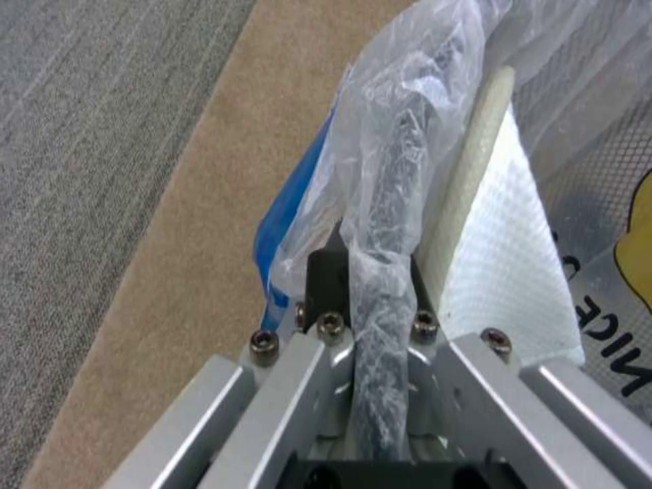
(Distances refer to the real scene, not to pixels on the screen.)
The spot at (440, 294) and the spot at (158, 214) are 416 mm apart.
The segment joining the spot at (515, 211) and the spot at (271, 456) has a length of 103 mm.
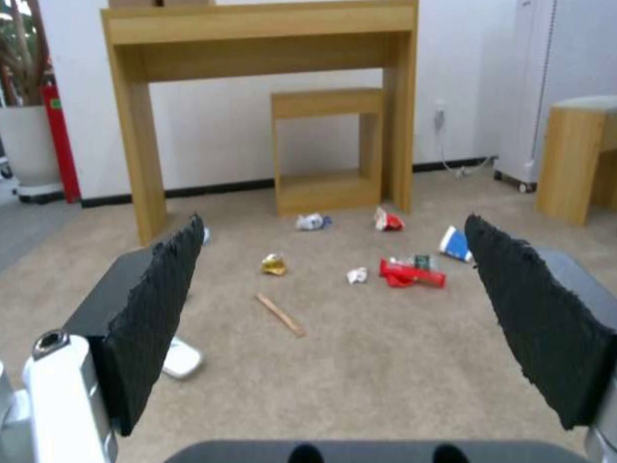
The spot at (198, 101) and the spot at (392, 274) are 1487 mm apart.
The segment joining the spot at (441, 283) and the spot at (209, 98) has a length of 1592 mm.
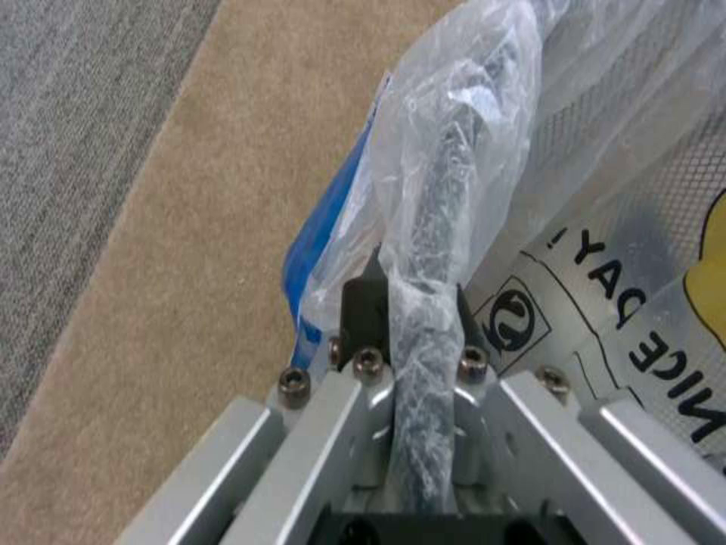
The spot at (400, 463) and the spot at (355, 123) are 394 mm apart.
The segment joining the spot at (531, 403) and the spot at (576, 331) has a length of 182 mm.
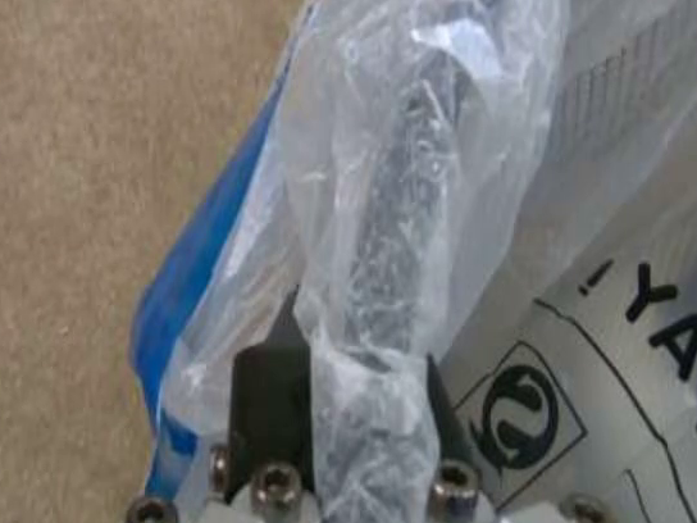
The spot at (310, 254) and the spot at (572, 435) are 171 mm apart.
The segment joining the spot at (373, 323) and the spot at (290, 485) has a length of 27 mm.
